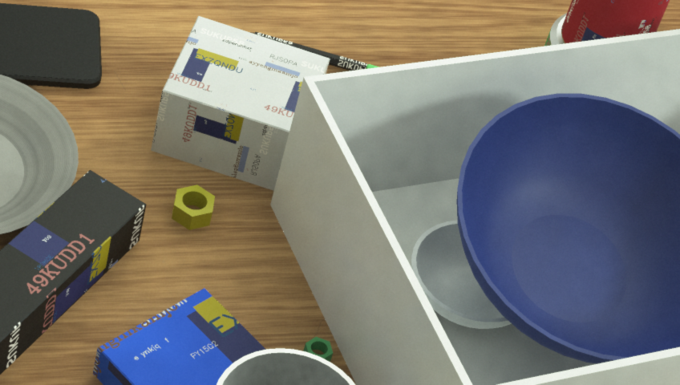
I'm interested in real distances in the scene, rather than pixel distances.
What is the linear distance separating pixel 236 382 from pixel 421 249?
207mm

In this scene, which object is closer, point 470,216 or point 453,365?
point 453,365

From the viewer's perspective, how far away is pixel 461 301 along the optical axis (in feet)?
4.167

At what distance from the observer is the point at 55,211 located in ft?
3.973

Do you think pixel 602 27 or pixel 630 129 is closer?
pixel 630 129

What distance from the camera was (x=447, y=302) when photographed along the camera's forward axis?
1.267m

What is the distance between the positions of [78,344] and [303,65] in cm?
26.2

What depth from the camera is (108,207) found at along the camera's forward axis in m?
1.222

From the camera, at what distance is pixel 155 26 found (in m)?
1.404

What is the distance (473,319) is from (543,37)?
1.091 ft

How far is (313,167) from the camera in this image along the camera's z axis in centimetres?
122.6

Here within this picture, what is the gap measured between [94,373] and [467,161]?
26.7cm

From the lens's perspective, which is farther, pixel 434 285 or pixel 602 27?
pixel 602 27

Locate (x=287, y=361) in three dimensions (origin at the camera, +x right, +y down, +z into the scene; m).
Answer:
(-0.031, 0.098, 1.122)

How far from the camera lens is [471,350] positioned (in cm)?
124.8

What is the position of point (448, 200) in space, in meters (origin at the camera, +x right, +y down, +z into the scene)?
(0.076, 0.005, 1.338)

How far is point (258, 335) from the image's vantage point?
1224mm
